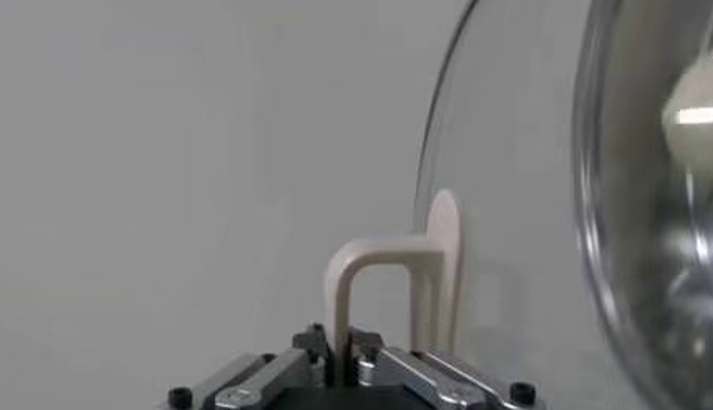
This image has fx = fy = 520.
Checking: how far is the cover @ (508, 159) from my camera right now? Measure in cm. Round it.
56cm
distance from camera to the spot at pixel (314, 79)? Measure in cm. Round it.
55cm
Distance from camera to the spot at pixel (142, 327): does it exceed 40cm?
yes
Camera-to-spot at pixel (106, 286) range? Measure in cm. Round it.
56cm
